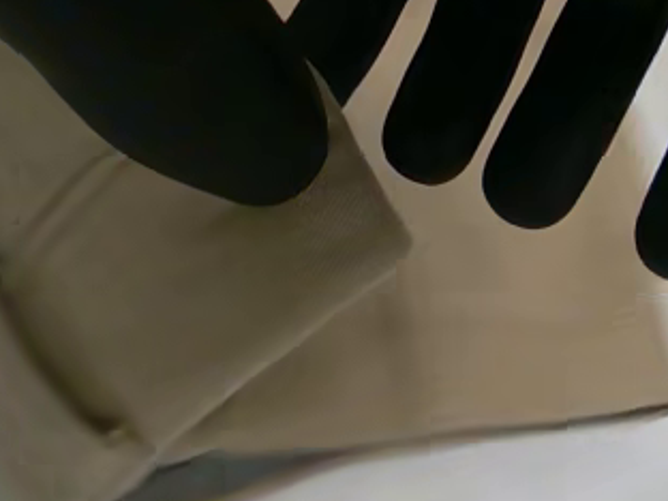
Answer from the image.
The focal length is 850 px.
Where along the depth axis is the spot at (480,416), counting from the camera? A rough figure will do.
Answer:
Roughly 29 cm
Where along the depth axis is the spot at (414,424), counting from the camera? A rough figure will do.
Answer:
Roughly 27 cm
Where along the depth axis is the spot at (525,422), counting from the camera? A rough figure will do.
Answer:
Roughly 30 cm
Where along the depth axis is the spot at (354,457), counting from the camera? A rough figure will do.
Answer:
Roughly 25 cm
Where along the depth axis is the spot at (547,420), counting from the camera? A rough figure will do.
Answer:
Roughly 31 cm
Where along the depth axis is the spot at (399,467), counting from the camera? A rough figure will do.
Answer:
Roughly 26 cm
